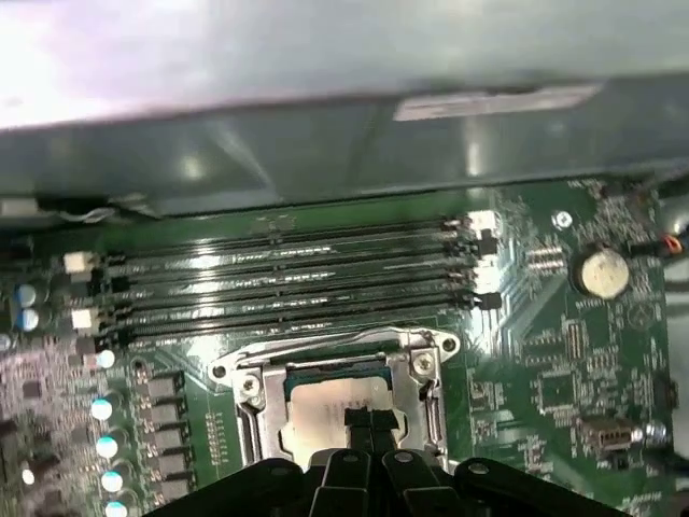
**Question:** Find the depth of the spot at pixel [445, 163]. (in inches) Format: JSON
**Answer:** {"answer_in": 4.8}

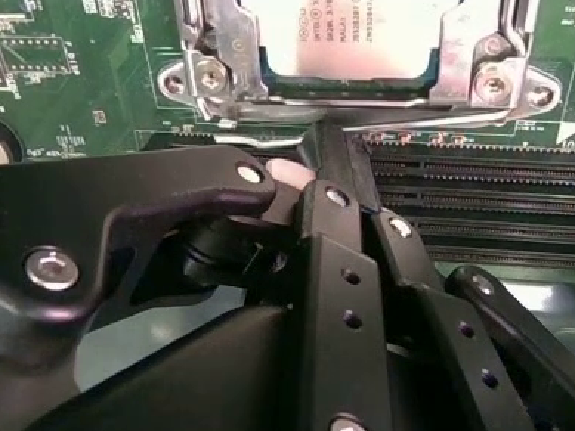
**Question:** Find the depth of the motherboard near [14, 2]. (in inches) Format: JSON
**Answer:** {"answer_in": 6.0}

